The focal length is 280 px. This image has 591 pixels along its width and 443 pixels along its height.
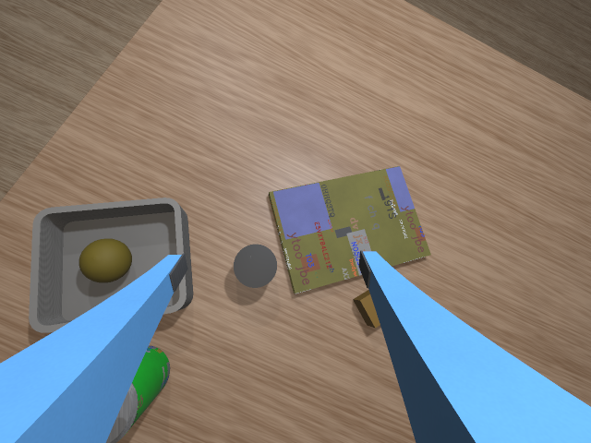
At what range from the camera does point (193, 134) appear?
0.451 m

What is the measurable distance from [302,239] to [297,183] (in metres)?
0.098

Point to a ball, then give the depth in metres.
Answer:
(105, 260), 0.336 metres

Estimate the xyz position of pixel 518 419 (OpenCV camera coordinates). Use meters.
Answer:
(0.041, 0.036, 0.051)

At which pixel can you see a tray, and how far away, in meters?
(86,225), 0.391 meters

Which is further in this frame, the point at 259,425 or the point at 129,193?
the point at 129,193

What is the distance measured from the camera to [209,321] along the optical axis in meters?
0.393

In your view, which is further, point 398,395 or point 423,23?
point 423,23

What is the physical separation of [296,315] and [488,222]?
384 millimetres

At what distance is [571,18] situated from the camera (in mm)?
1893

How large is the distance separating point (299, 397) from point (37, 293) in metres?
0.352

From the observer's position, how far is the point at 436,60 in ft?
1.880

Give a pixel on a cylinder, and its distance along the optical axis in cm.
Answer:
[255, 266], 37.3 cm

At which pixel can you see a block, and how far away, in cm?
[367, 309], 40.4 cm

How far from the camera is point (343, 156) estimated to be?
48.7 cm

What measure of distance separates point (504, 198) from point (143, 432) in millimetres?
682

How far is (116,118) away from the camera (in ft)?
1.429

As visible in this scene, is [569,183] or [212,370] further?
[569,183]

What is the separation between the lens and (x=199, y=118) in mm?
458

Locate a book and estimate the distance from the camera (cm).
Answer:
[345, 226], 44.2 cm

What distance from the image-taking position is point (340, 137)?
0.494 meters

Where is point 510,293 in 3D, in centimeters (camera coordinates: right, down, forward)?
(37.0, 12.3, 48.2)
